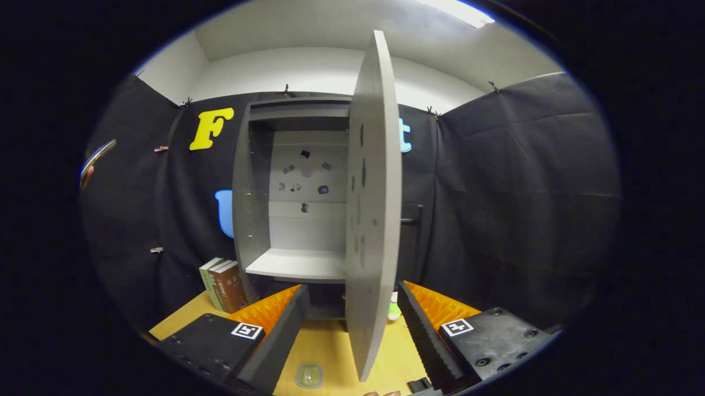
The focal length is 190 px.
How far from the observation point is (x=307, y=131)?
2.632 feet

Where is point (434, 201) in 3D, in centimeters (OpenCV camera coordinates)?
(57.8, 2.5, 123.5)

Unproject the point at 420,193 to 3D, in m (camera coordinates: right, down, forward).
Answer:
(0.461, -0.041, 1.209)

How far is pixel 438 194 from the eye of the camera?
1.22 meters

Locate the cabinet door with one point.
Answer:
(373, 211)

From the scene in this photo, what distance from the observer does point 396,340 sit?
49.2 centimetres

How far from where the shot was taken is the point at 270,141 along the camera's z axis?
0.75 meters

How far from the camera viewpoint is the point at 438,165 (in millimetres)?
1233

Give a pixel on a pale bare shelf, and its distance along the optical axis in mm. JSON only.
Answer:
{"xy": [296, 264], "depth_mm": 602}

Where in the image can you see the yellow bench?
(332, 347)

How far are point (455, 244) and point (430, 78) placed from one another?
160.4cm

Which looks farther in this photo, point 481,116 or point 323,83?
point 323,83

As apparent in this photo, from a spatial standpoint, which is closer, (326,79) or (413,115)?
(326,79)

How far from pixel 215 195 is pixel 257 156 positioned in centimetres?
50.8

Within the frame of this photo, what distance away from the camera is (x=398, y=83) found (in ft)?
3.85

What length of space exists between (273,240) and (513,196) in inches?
44.90

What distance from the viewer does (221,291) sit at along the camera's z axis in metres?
0.53

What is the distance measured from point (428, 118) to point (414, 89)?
0.32 meters

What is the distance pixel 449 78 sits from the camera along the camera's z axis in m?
1.31

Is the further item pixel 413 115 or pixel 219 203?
pixel 413 115
